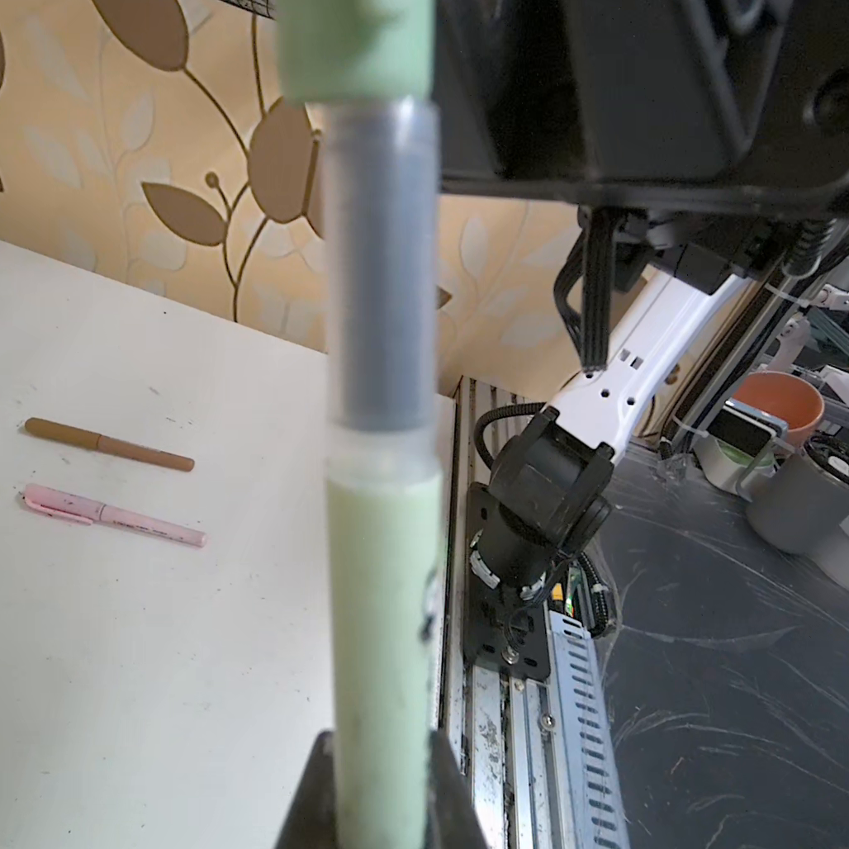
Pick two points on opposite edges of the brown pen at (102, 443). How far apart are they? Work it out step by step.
Real span ≈ 14.1 cm
Opposite edges: (24, 424), (193, 467)
Apparent span = sqrt((193 - 24)^2 + (467 - 424)^2) = 174 px
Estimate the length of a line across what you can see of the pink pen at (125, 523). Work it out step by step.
Real span ≈ 13.8 cm
Opposite edges: (22, 494), (203, 545)
Apparent span = sqrt((203 - 22)^2 + (545 - 494)^2) = 188 px
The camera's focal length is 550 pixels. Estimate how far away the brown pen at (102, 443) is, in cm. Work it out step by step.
Depth = focal length * real span / apparent span = 550 * 14.1 / 174 = 44.6 cm
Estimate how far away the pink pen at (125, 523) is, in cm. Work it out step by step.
Depth = focal length * real span / apparent span = 550 * 13.8 / 188 = 40.4 cm
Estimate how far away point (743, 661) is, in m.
0.509
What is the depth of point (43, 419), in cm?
47.2
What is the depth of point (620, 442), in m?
0.406
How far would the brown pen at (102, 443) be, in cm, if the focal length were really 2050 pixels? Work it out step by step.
Depth = focal length * real span / apparent span = 2050 * 14.1 / 174 = 166.1 cm
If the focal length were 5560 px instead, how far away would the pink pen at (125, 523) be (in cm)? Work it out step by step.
Depth = focal length * real span / apparent span = 5560 * 13.8 / 188 = 408.1 cm
